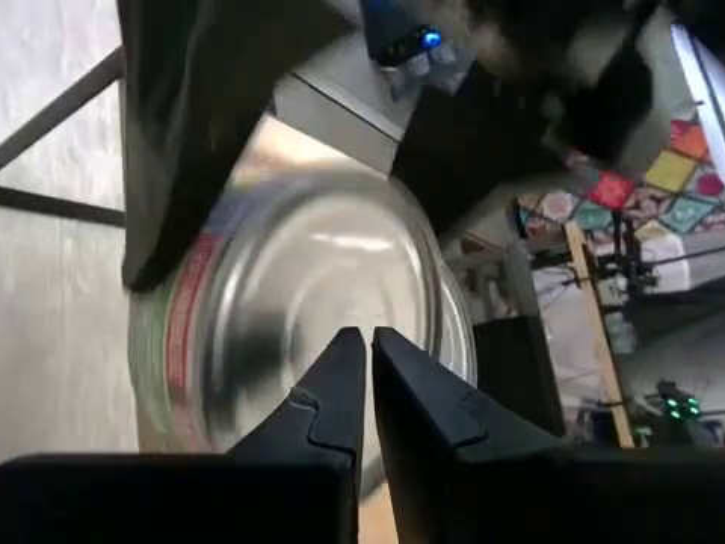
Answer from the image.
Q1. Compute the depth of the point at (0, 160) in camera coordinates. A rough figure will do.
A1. 21 cm.

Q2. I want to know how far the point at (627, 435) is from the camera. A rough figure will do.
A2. 231 cm.

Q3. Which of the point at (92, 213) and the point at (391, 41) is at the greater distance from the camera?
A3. The point at (391, 41).

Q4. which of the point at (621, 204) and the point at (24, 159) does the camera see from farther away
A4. The point at (621, 204).

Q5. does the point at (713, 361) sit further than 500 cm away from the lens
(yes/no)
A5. No.

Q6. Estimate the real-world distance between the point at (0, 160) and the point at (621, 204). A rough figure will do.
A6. 440 cm.

